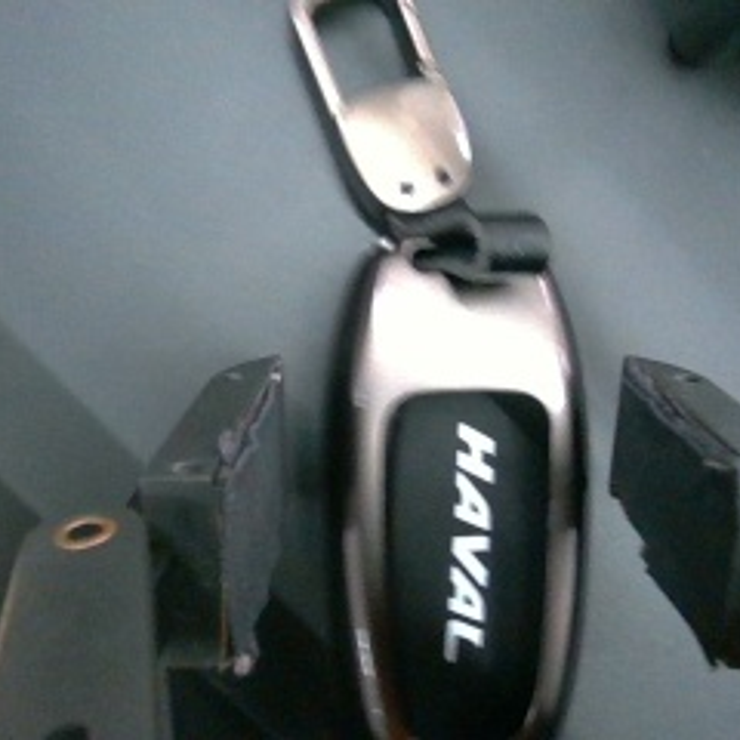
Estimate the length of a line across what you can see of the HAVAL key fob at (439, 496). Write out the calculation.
Actual size ≈ 3.2 cm
Edges: (346, 496), (584, 496)
Apparent size = 584 − 346 = 238 px
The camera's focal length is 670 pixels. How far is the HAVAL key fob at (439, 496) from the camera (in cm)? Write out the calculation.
Depth = focal length × actual size / apparent size = 670 × 3.2 / 238 = 9.0 cm
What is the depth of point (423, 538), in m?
0.088
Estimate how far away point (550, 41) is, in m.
0.122
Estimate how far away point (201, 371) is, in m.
0.113
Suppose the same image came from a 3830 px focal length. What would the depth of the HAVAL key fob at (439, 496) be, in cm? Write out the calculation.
Depth = focal length × actual size / apparent size = 3830 × 3.2 / 238 = 51.5 cm
